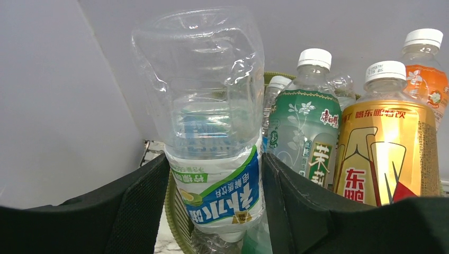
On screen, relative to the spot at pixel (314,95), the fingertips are lower.
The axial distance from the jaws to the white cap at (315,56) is 3.9 inches.
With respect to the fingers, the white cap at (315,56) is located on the right.
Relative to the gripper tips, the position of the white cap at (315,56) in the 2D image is higher.
